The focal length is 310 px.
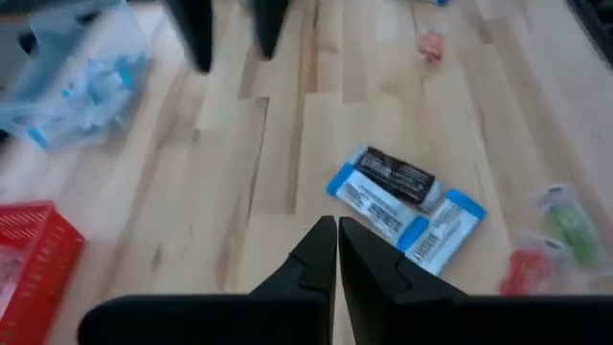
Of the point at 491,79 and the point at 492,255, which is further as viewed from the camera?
the point at 491,79

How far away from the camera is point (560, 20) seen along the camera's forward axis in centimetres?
36.0

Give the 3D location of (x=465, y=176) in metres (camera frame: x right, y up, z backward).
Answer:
(0.141, -0.001, -0.277)

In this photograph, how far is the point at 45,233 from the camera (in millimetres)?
260

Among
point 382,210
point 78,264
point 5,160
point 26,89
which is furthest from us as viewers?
point 26,89

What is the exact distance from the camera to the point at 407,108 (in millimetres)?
329

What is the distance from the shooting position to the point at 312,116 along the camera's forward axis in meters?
0.35

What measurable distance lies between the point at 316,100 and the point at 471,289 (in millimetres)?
243

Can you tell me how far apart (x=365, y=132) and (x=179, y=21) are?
0.20m

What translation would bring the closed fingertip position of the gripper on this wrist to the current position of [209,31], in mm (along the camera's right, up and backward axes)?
(-78, 117, -100)

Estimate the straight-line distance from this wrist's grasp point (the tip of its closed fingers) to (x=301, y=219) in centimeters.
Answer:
17.5

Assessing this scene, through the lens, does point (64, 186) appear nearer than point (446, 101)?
No

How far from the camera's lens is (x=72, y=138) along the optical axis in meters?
0.38

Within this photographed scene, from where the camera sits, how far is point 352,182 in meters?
0.28

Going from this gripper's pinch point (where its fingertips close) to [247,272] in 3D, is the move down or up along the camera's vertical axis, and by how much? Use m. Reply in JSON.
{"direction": "down", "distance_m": 0.064}

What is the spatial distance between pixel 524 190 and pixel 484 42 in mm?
198

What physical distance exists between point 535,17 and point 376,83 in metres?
0.21

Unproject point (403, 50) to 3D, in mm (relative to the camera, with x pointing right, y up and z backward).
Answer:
(116, 153, -378)

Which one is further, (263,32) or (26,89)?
(26,89)

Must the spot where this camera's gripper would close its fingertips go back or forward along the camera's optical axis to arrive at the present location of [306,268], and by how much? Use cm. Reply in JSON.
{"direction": "back", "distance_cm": 4.2}

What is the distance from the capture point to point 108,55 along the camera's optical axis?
47.7 cm

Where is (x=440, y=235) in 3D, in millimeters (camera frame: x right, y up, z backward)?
(103, -47, -244)

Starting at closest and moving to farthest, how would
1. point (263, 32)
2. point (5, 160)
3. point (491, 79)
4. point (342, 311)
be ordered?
point (263, 32) → point (342, 311) → point (491, 79) → point (5, 160)

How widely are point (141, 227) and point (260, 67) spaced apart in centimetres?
24.0

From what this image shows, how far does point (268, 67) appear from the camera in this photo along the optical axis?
15.86 inches

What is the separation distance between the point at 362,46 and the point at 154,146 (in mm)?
284

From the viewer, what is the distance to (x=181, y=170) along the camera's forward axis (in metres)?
0.34
